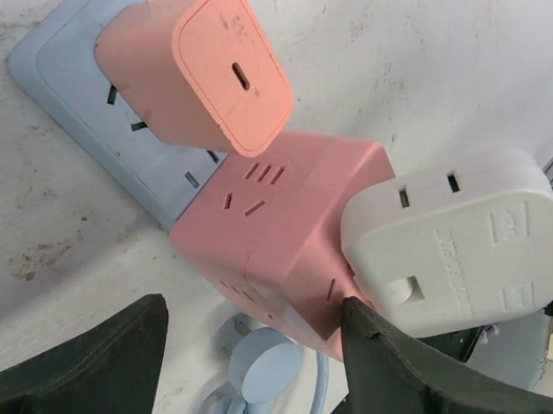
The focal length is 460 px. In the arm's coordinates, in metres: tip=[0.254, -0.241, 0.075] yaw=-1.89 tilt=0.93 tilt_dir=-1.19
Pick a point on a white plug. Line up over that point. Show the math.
White plug: at (450, 241)
Going straight down, the gripper lands at: (252, 303)
Gap right in the picture ≈ 0.028 m
Gap up in the picture ≈ 0.026 m
Picture right, in the arm's axes = (cos(yaw), sin(yaw)) = (cos(-1.89), sin(-1.89)) = (-0.314, -0.949)
Picture up, in the arm's axes = (-sin(yaw), cos(yaw)) = (0.949, -0.314)
Move = gap right × picture right + gap up × picture up = 0.028 × (-0.314, -0.949) + 0.026 × (0.949, -0.314) = (0.016, -0.035) m
Target = tip + move = (0.254, -0.241) + (0.016, -0.035) = (0.270, -0.276) m
Length of the move = √(0.016² + (-0.035)²) = 0.038 m
Already lined up (within 0.02 m)? 0.038 ≥ 0.02, so no
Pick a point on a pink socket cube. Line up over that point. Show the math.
Pink socket cube: at (266, 235)
Going straight down, the gripper lands at: (252, 303)
Gap right in the picture ≈ 0.002 m
Gap up in the picture ≈ 0.024 m
Picture right, in the arm's axes = (cos(yaw), sin(yaw)) = (cos(-1.89), sin(-1.89)) = (-0.314, -0.949)
Picture up, in the arm's axes = (-sin(yaw), cos(yaw)) = (0.949, -0.314)
Move = gap right × picture right + gap up × picture up = 0.002 × (-0.314, -0.949) + 0.024 × (0.949, -0.314) = (0.022, -0.009) m
Target = tip + move = (0.254, -0.241) + (0.022, -0.009) = (0.276, -0.250) m
Length of the move = √(0.022² + (-0.009)²) = 0.024 m
Already lined up (within 0.02 m)? 0.024 ≥ 0.02, so no
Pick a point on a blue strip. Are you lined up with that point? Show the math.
Blue strip: at (61, 62)
Going straight down, the gripper lands at: (252, 303)
Gap right in the picture ≈ -0.032 m
Gap up in the picture ≈ 0.074 m
Picture right, in the arm's axes = (cos(yaw), sin(yaw)) = (cos(-1.89), sin(-1.89)) = (-0.314, -0.949)
Picture up, in the arm's axes = (-sin(yaw), cos(yaw)) = (0.949, -0.314)
Move = gap right × picture right + gap up × picture up = -0.032 × (-0.314, -0.949) + 0.074 × (0.949, -0.314) = (0.080, 0.007) m
Target = tip + move = (0.254, -0.241) + (0.080, 0.007) = (0.334, -0.234) m
Length of the move = √(0.080² + 0.007²) = 0.080 m
Lined up (within 0.02 m)? 0.080 ≥ 0.02, so no
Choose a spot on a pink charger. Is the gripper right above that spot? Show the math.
Pink charger: at (192, 67)
Going straight down, the gripper lands at: (252, 303)
Gap right in the picture ≈ -0.021 m
Gap up in the picture ≈ 0.071 m
Picture right, in the arm's axes = (cos(yaw), sin(yaw)) = (cos(-1.89), sin(-1.89)) = (-0.314, -0.949)
Picture up, in the arm's axes = (-sin(yaw), cos(yaw)) = (0.949, -0.314)
Move = gap right × picture right + gap up × picture up = -0.021 × (-0.314, -0.949) + 0.071 × (0.949, -0.314) = (0.074, -0.002) m
Target = tip + move = (0.254, -0.241) + (0.074, -0.002) = (0.328, -0.243) m
Length of the move = √(0.074² + (-0.002)²) = 0.074 m
Lined up (within 0.02 m)? 0.074 ≥ 0.02, so no
